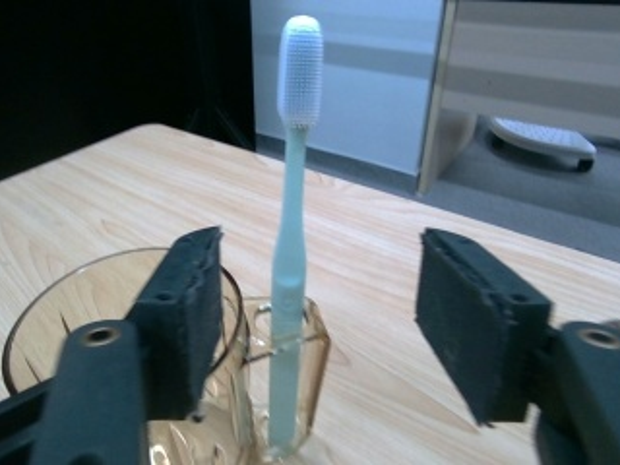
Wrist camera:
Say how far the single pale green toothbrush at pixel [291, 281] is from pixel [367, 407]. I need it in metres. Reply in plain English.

A straight line from the single pale green toothbrush at pixel [291, 281] to pixel [367, 407] would be 0.113 metres long.

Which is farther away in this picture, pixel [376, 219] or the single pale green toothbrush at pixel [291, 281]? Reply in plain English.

Comparing the single pale green toothbrush at pixel [291, 281] and pixel [376, 219], the more distant object is pixel [376, 219].

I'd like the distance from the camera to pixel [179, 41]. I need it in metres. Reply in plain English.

Measured from the camera, pixel [179, 41] is 1.476 metres away.

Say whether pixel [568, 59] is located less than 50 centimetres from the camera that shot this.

No

